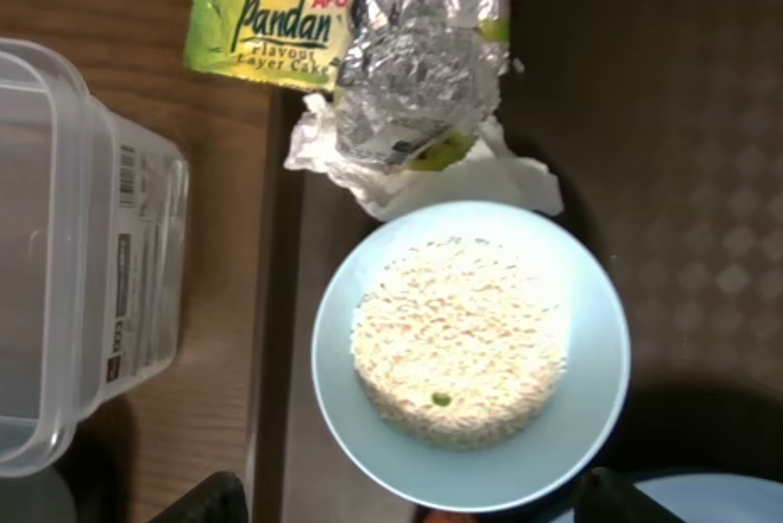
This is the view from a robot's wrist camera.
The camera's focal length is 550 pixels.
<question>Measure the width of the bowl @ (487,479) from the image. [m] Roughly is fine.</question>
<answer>0.12 m wide.</answer>
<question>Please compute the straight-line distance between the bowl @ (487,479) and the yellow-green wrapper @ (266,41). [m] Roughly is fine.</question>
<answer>Straight line: 0.20 m.</answer>
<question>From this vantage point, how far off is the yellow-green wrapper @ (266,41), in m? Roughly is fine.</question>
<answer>About 0.22 m from the camera.</answer>
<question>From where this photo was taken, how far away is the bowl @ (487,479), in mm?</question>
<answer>About 224 mm.</answer>
